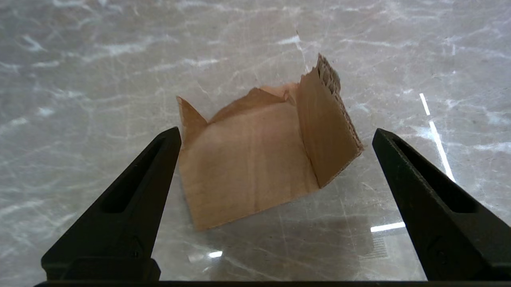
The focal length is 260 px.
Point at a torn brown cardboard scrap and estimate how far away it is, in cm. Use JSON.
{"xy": [245, 162], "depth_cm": 16.8}
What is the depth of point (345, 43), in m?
0.195
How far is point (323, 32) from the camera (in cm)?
19.9
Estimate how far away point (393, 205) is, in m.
0.160
